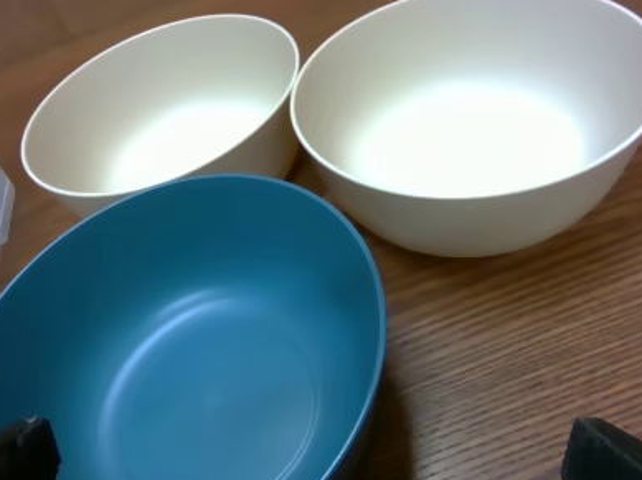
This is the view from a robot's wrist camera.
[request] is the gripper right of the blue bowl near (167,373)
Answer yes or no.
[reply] yes
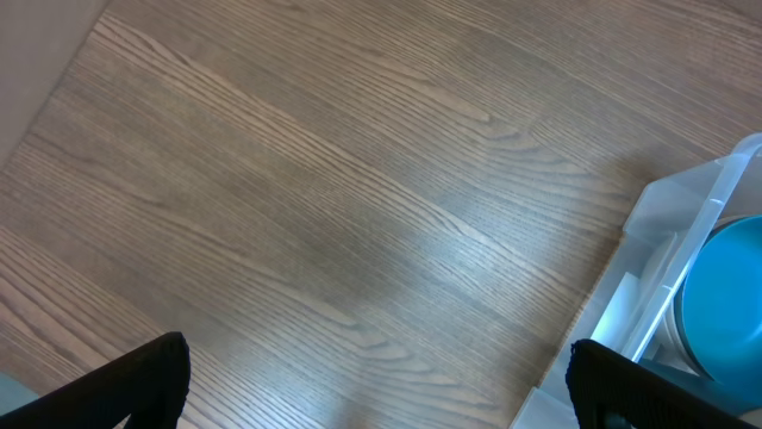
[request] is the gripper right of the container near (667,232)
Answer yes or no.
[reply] no
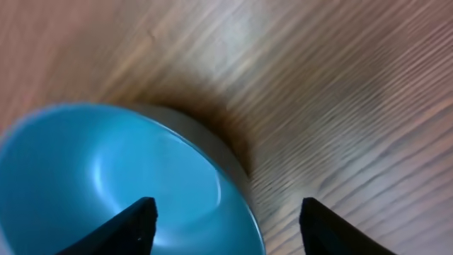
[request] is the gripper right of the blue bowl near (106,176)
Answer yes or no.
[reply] yes
